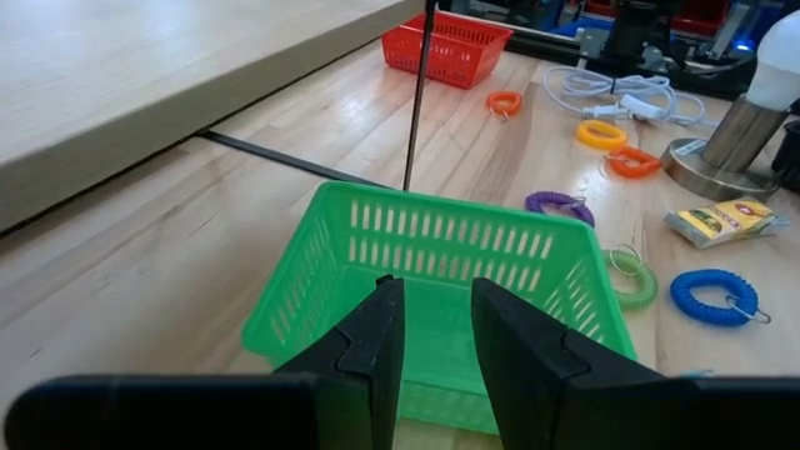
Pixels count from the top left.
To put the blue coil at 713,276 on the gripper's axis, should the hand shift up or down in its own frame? down
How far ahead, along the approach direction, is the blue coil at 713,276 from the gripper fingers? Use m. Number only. 0.155
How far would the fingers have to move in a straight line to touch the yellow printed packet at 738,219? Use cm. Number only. 32.6
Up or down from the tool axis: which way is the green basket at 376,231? down
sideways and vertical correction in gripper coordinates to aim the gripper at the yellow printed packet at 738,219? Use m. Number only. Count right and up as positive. 0.252, -0.045
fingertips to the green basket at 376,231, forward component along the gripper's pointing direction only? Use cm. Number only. 13.1
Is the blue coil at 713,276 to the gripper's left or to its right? right
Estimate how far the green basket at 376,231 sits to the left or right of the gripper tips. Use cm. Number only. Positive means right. -2.6
